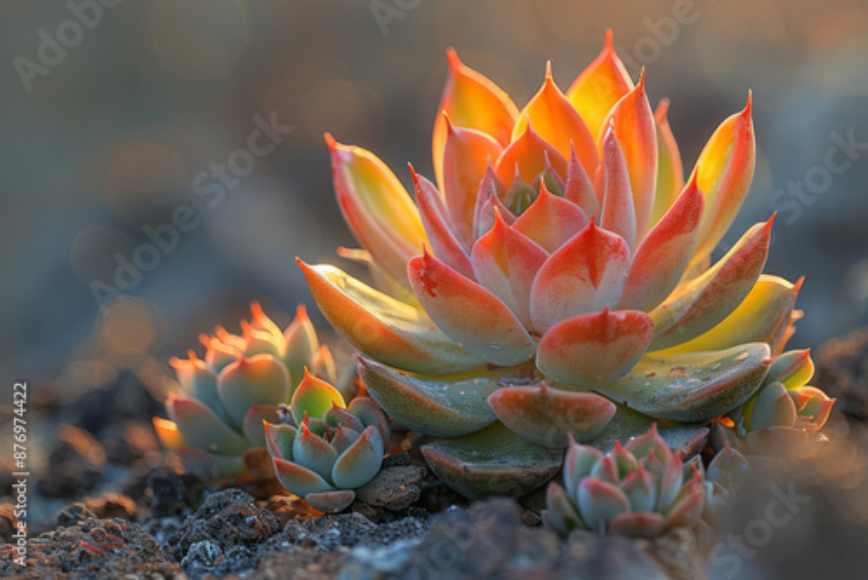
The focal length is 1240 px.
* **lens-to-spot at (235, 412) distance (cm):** 29.5
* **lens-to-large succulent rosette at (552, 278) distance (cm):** 24.9
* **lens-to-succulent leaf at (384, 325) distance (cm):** 26.7
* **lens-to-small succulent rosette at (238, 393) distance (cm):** 29.3
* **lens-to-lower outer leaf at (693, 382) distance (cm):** 25.4
